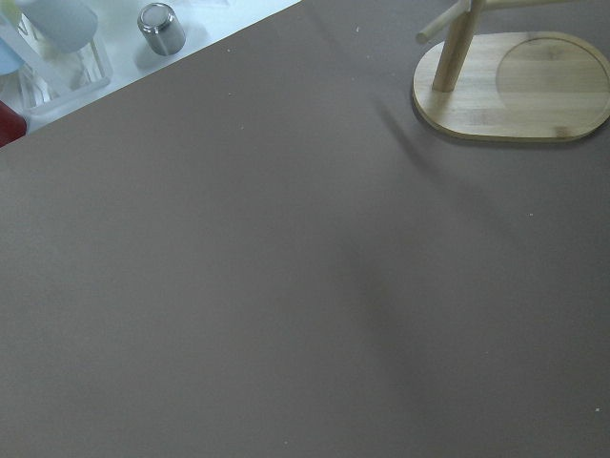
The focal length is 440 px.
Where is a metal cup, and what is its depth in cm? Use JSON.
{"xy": [159, 27], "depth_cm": 63.8}
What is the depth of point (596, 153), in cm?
46.8
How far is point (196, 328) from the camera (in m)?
0.451
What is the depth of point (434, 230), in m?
0.459
